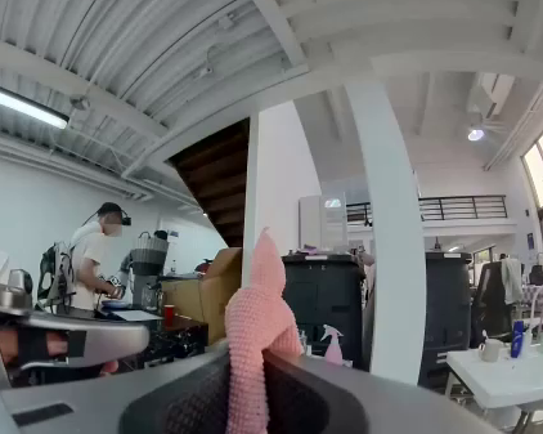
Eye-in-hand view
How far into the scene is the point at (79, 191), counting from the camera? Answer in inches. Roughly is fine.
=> 86 in
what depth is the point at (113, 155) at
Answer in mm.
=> 2340 mm
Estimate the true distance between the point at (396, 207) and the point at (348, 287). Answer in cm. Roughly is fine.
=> 53 cm
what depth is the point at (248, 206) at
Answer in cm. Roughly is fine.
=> 144 cm
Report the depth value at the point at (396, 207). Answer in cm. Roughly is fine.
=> 80 cm
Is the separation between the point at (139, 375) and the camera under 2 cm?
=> No
